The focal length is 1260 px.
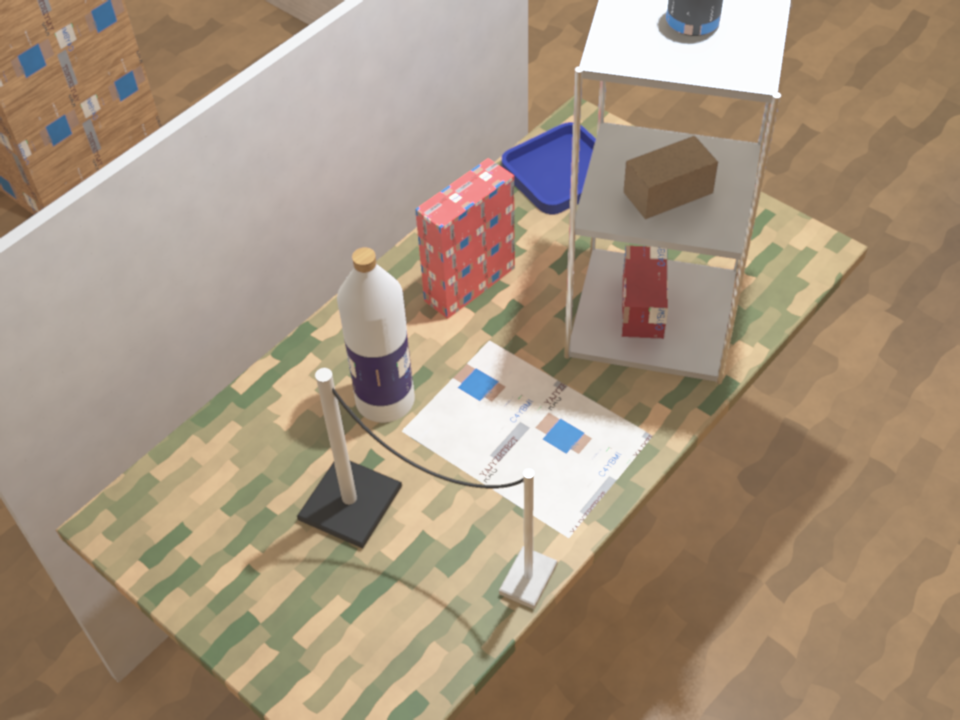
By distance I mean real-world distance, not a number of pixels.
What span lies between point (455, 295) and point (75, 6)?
135.7 cm

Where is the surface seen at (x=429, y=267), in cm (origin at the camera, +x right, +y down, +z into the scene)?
(-7.6, -14.0, 190.0)

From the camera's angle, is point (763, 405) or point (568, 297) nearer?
point (568, 297)

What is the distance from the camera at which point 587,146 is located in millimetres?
2188

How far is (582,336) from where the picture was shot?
1.92m

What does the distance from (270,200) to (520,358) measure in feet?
1.50

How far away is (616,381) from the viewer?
1.88 metres

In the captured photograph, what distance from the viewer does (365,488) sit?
5.761ft

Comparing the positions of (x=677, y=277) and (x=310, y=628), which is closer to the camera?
(x=310, y=628)

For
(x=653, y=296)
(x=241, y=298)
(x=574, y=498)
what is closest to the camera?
(x=574, y=498)

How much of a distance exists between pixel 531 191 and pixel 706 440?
0.79 meters

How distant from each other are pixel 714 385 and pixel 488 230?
16.12 inches

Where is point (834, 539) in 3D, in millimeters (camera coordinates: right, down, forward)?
(694, 352, 2462)

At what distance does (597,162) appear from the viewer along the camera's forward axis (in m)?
1.76

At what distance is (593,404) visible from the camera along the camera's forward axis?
1.85m

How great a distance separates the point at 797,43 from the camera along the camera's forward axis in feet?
11.15

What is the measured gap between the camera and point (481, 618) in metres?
1.65
